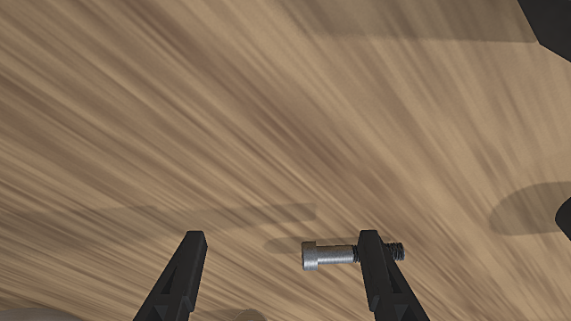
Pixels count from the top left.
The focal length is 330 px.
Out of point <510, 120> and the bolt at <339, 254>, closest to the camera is point <510, 120>.
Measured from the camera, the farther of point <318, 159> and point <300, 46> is point <318, 159>.
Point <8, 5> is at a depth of 82 millimetres.
